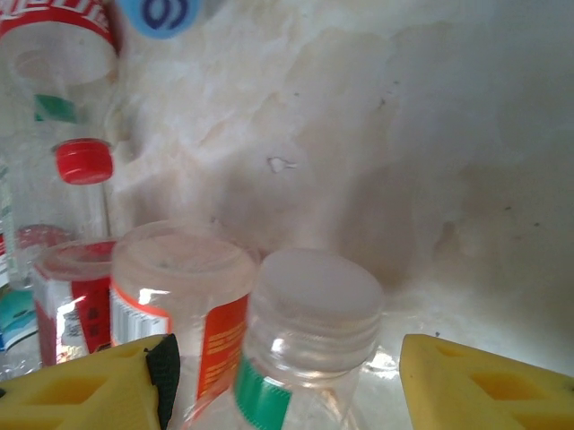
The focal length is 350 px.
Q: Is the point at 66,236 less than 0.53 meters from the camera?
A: yes
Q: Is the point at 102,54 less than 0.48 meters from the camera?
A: yes
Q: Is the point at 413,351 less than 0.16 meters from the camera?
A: yes
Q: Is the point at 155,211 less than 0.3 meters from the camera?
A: yes
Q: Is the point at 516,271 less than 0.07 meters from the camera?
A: no
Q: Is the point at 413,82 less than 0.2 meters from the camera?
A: yes
